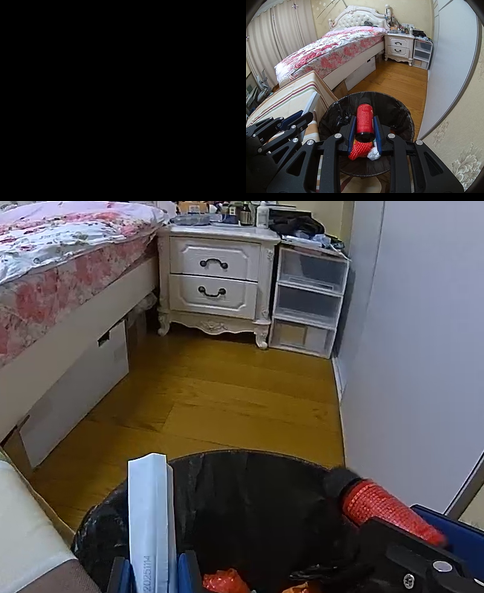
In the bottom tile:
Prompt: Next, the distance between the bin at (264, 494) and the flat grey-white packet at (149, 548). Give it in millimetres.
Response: Approx. 236 mm.

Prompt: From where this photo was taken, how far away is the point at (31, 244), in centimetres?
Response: Approx. 91.4 cm.

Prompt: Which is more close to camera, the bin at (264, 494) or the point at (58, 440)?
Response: The bin at (264, 494).

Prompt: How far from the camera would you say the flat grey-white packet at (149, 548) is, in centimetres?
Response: Approx. 10.9 cm.

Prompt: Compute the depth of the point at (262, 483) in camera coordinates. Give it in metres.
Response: Approx. 0.337 m.

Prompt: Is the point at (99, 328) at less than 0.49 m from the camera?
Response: No.

